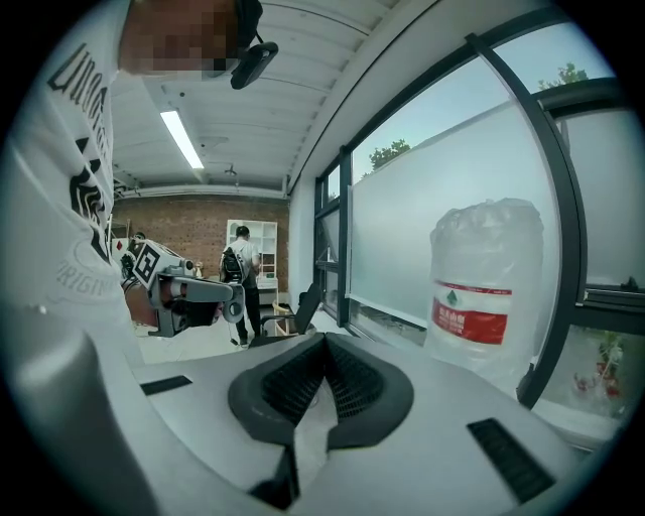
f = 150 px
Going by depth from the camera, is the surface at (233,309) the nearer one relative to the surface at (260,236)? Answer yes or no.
yes
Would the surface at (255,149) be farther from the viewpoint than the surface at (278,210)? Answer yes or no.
no
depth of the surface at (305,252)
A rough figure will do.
8 ft
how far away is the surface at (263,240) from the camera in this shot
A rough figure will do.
10 ft
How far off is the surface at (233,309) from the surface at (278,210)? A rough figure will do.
11 ft
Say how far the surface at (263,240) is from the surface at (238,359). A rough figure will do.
11 ft
